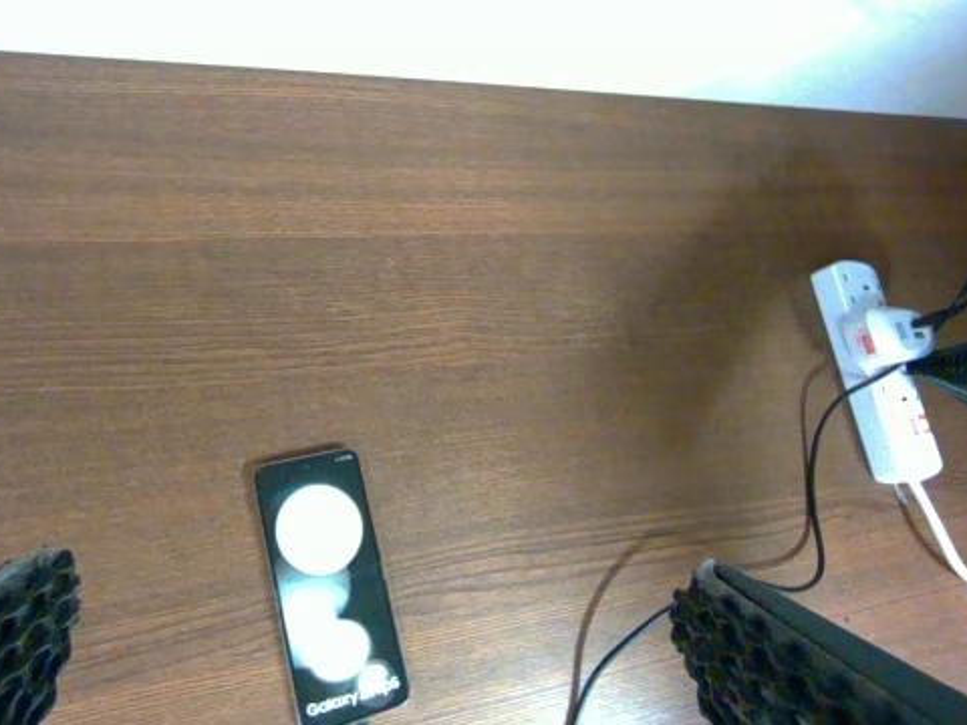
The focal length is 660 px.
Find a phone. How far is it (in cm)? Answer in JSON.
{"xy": [321, 542], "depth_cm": 42.0}
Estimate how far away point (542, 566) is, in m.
0.468
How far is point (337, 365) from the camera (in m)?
0.465
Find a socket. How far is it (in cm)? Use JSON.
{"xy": [899, 440], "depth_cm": 57.4}
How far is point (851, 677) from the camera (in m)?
0.065
